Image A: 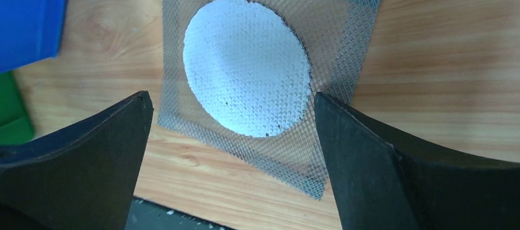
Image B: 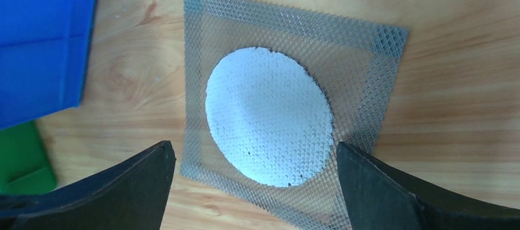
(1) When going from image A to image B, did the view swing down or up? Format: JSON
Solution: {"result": "up"}
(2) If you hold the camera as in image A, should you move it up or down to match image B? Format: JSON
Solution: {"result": "up"}
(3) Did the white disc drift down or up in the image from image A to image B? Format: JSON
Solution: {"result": "down"}
